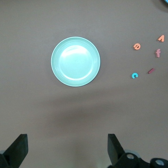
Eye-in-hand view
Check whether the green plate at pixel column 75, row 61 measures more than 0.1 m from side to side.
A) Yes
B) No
A
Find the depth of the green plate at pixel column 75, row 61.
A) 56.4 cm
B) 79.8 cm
A
